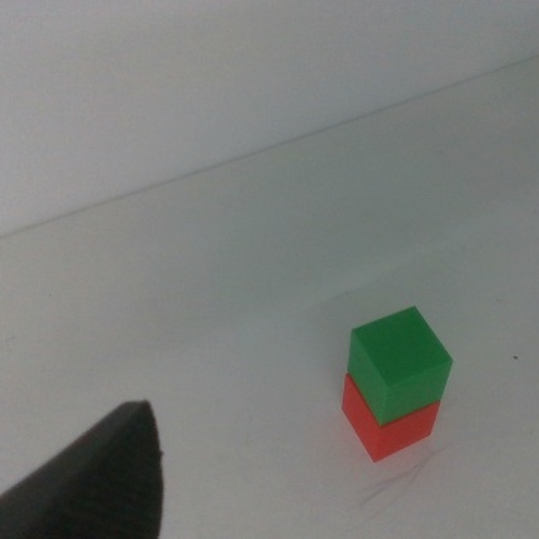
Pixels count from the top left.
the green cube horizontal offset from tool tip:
right 3 cm
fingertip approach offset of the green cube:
28 cm
